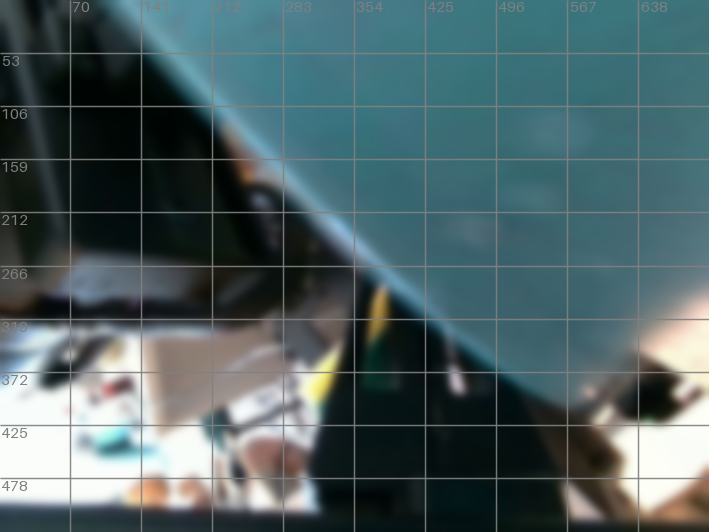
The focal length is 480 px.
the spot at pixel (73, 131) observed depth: 9.6 centimeters
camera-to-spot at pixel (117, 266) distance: 9.1 centimeters
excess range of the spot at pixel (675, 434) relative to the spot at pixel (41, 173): 85.8 centimeters
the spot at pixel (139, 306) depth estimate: 12.1 centimeters
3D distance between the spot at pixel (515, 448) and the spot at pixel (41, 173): 9.4 centimeters
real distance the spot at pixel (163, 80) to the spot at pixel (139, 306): 5.5 centimeters
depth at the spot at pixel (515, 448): 7.3 centimeters
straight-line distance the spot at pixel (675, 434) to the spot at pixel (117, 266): 115.6 centimeters
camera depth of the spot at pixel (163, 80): 10.9 centimeters
